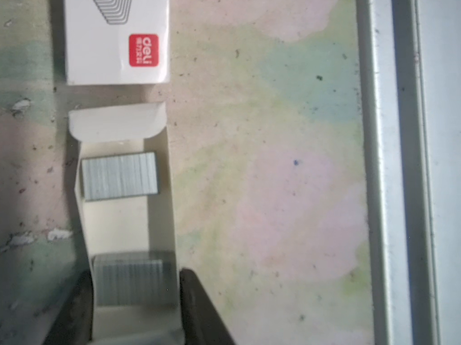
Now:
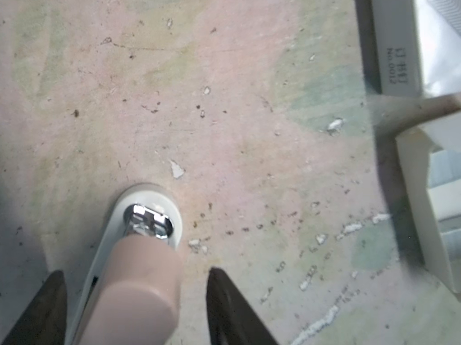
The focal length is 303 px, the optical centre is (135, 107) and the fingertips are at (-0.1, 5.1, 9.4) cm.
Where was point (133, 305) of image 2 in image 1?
out of view
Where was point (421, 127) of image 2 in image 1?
[69, 114]
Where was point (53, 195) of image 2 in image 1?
out of view
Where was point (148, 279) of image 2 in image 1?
out of view
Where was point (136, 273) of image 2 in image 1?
out of view
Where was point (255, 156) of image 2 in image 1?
out of view
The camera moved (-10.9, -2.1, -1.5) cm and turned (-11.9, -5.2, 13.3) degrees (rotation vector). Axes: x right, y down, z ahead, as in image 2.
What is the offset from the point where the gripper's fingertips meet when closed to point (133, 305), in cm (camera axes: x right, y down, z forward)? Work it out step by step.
Same point in image 1: out of view, so can't triangulate
Estimated depth ≈ 7.8 cm
Right of the camera ≈ 0.0 cm
Down from the camera ≈ 4.8 cm
From the fingertips = (right, down, depth) - fingertips = (0.0, 4.8, 7.8) - (-0.1, 5.1, 9.4) = (0.1, -0.3, -1.6) cm
Between the fingers? yes
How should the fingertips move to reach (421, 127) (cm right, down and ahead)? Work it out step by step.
Same point in image 1: (69, 114)
Lens distortion: small
Without the rotation = (69, 114) rotated by (11.9, 5.2, -13.3) degrees = (93, 63)
Disparity in x = 93 - 421 = -328 px
Pixels from centre = 93 - 135 = -42 px
Depth = (focal length × move right - pixels from centre × move ahead) / disparity = (303 × (-10.9) - (-42) × (-1.5)) / (-328) = (-3302.7 - 63) / (-328) = -3365.7 / (-328) = 10.3 cm
Right of the camera = (x - centre x) × depth / focal length = (421 - 135) × 10.3 / 303 = 9.7 cm
Down from the camera = (y - centre y) × depth / focal length = (127 - 107) × 10.3 / 303 = 0.7 cm
From the fingertips = (right, down, depth) - fingertips = (9.7, 0.7, 10.3) - (-0.1, 5.1, 9.4) = (9.8, -4.4, 0.9) cm
Between the fingers? no
